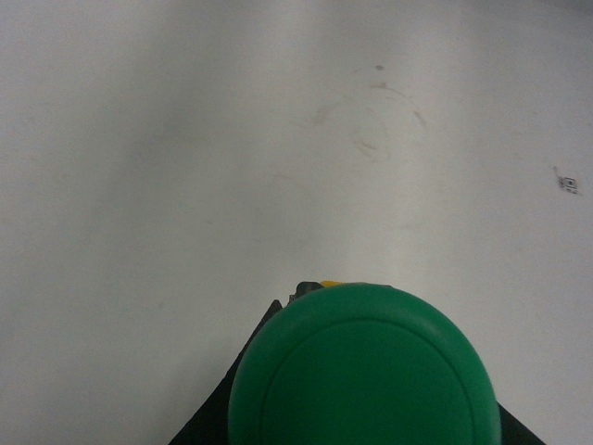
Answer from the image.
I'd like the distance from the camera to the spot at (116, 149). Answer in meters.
Approximately 0.202 meters.
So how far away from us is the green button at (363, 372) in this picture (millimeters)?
About 60 millimeters.
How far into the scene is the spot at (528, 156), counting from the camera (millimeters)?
That's 227 millimeters.
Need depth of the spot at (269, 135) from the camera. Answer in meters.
0.212 meters from the camera.
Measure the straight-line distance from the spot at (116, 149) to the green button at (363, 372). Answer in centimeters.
It comes to 19.2 centimeters.
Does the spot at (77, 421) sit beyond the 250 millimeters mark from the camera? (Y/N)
N
